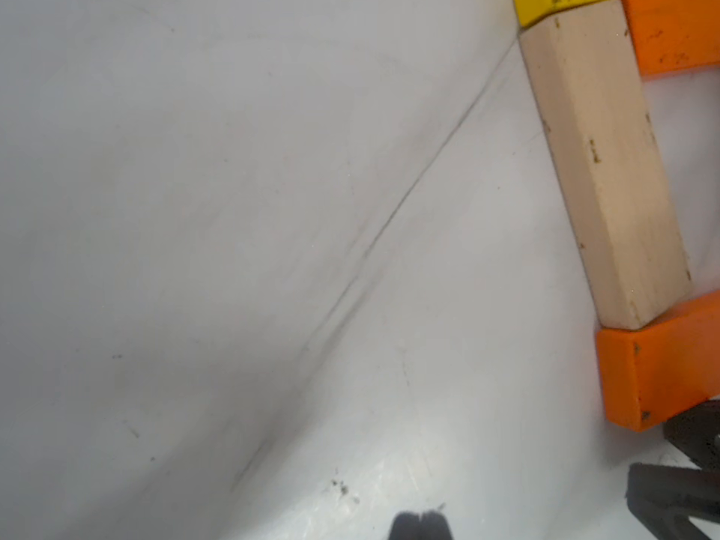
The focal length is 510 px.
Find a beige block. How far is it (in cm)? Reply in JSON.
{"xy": [578, 52], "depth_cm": 13.9}
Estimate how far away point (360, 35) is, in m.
0.127
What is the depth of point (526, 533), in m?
0.151
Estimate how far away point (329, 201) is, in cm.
12.4
